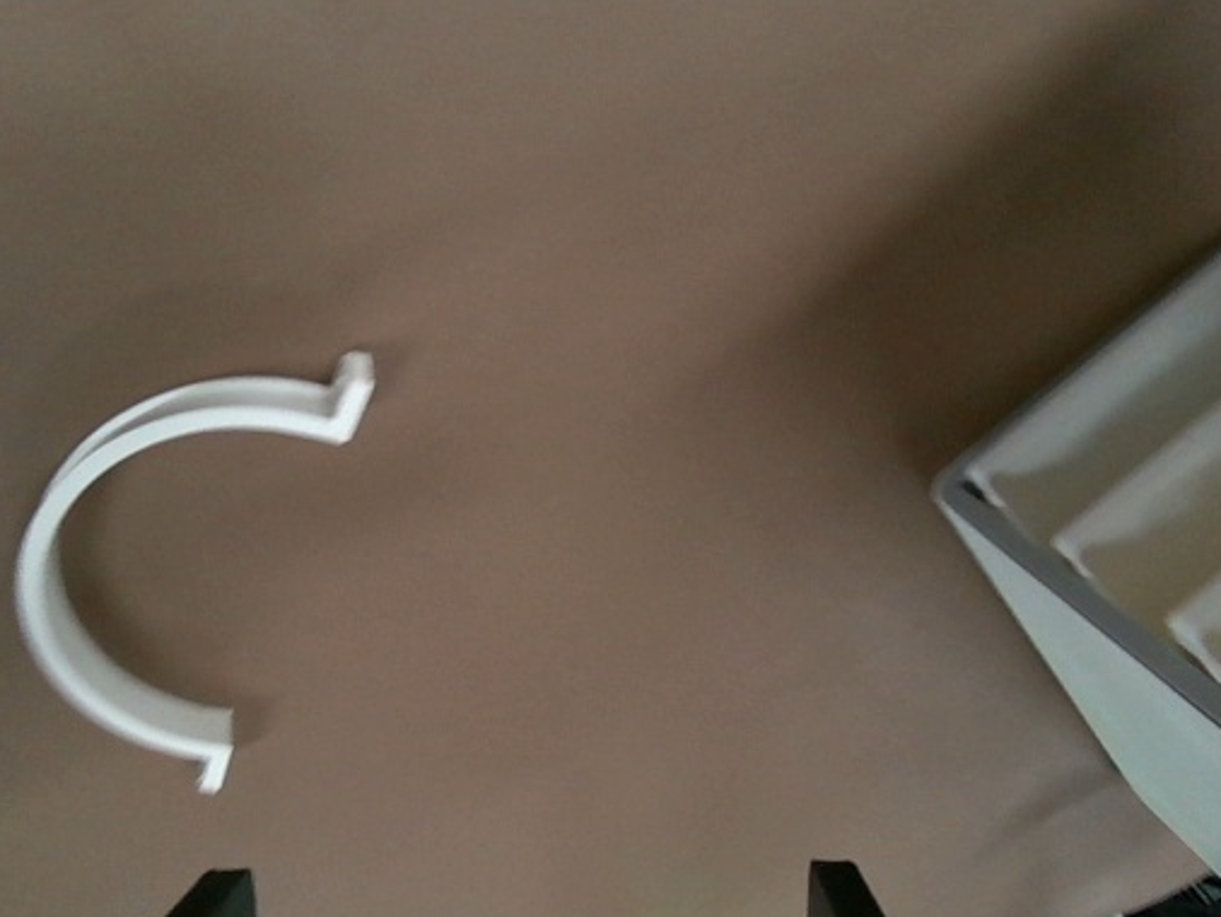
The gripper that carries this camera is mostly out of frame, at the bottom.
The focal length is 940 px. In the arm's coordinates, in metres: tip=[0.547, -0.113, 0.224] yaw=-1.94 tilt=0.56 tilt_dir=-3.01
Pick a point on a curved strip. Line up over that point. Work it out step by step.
Curved strip: pixel (150, 717)
Where the gripper would land: (385, 375)
Gap right in the image ≈ -0.115 m
Gap up in the image ≈ -0.125 m
Image right, in the arm's axes = (cos(yaw), sin(yaw)) = (cos(-1.94), sin(-1.94)) = (-0.361, -0.933)
Image up, in the arm's axes = (-sin(yaw), cos(yaw)) = (0.933, -0.361)
Move = gap right * image right + gap up * image up = -0.115 * (-0.361, -0.933) + (-0.125) * (0.933, -0.361) = (-0.075, 0.152) m
Target = tip + move = (0.547, -0.113) + (-0.075, 0.152) = (0.472, 0.039) m
Distance to move = sqrt((-0.075)^2 + 0.152^2) = 0.169 m
Already lined up (within 0.02 m)? 0.169 >= 0.02, so no
